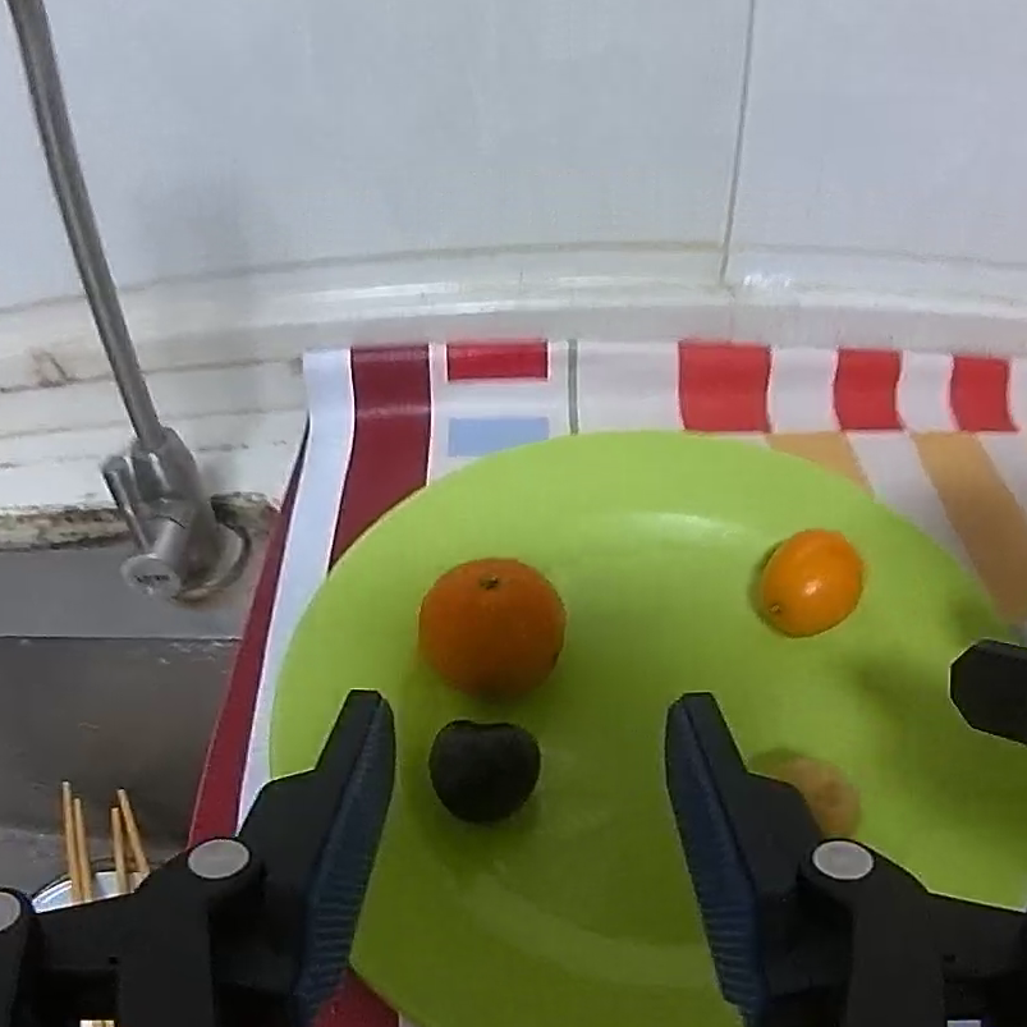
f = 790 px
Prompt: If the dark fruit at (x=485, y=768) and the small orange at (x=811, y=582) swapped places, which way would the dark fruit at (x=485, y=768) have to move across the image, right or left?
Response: right

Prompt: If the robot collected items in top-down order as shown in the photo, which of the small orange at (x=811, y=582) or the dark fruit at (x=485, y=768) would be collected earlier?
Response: the small orange

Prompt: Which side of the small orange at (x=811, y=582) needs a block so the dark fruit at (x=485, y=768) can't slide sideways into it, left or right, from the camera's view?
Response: left

